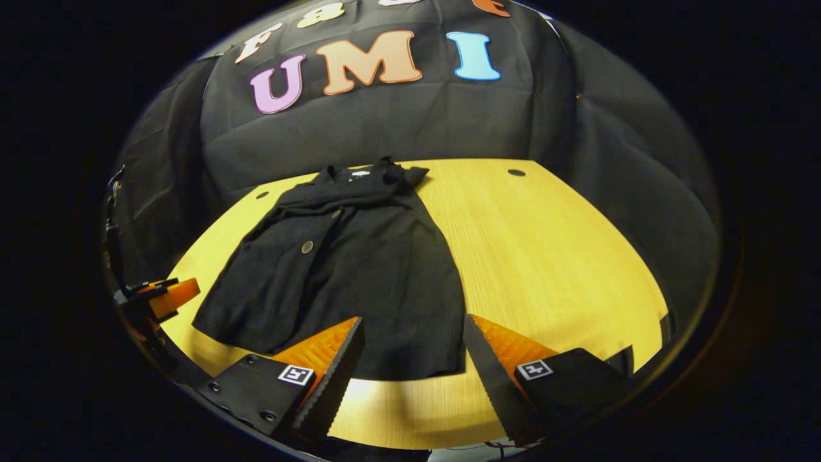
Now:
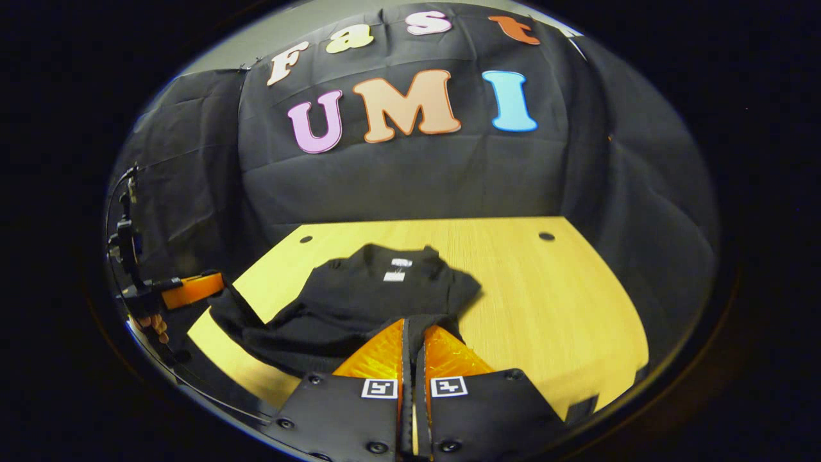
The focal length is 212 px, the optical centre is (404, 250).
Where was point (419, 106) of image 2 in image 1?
[380, 60]
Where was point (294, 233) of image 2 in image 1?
[251, 194]
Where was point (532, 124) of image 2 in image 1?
[495, 74]
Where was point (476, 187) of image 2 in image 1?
[439, 131]
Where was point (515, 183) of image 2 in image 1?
[479, 127]
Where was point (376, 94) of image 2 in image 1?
[338, 53]
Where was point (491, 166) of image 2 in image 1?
[453, 110]
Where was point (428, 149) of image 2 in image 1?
[388, 98]
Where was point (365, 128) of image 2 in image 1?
[325, 83]
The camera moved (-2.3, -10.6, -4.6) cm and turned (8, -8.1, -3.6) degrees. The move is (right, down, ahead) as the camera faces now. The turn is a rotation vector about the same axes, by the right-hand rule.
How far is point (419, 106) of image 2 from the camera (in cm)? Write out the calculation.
In image 1: (380, 60)
Lens distortion: too large to triangulate
Depth ~ 55.1 cm
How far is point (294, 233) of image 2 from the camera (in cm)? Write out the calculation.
In image 1: (251, 194)
Lens distortion: too large to triangulate
Depth ~ 81.0 cm
